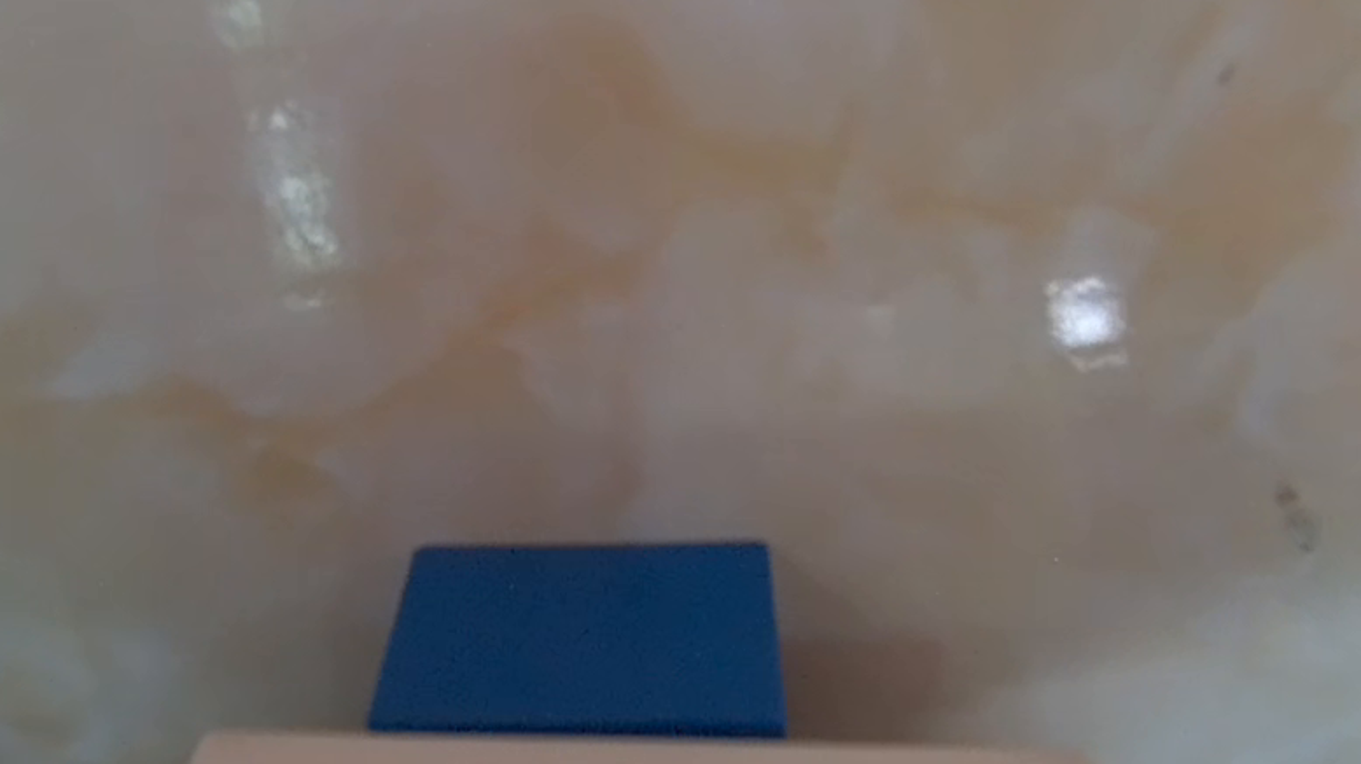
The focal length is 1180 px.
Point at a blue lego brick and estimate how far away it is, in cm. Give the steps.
Position in the image: (581, 635)
Edges: (391, 633), (779, 642)
Size in the image = sqrt((779 - 391)^2 + (642 - 633)^2) = 388 px
Real size: about 3.1 cm
Depth = focal length * real size / size in the image = 1180 * 3.1 / 388 = 9.4 cm
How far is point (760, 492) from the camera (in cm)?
10.2
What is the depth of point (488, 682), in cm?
9.1
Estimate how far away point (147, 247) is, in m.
0.095
